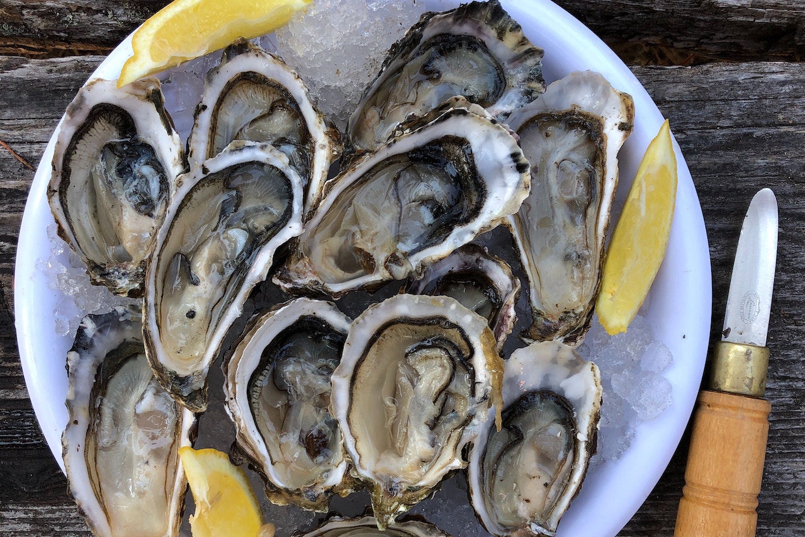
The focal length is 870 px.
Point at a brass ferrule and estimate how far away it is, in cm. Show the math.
Location: (739, 369)
Endpoints: (712, 363), (765, 374)
Apparent span = √((765 - 712)² + (374 - 363)²) = 54 px
Actual span ≈ 2.1 cm
Depth = focal length × actual span / apparent span = 870 × 2.1 / 54 = 33.8 cm
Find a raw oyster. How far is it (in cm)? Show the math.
Location: (568, 199)
Endpoints: (553, 339), (582, 73)
Apparent span = √((582 - 553)² + (339 - 73)²) = 268 px
Actual span ≈ 10.5 cm
Depth = focal length × actual span / apparent span = 870 × 10.5 / 268 = 34.1 cm
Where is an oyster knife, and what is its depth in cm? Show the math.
Location: (753, 274)
Endpoints: (742, 343), (766, 188)
Apparent span = √((766 - 742)² + (343 - 188)²) = 157 px
Actual span ≈ 6.2 cm
Depth = focal length × actual span / apparent span = 870 × 6.2 / 157 = 34.4 cm
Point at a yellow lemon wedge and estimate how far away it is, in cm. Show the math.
Location: (639, 236)
Endpoints: (610, 334), (666, 120)
Apparent span = √((666 - 610)² + (334 - 120)²) = 221 px
Actual span ≈ 8.0 cm
Depth = focal length × actual span / apparent span = 870 × 8.0 / 221 = 31.5 cm
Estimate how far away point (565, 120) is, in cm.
34.2
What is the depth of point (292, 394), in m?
0.34
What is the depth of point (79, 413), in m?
0.32
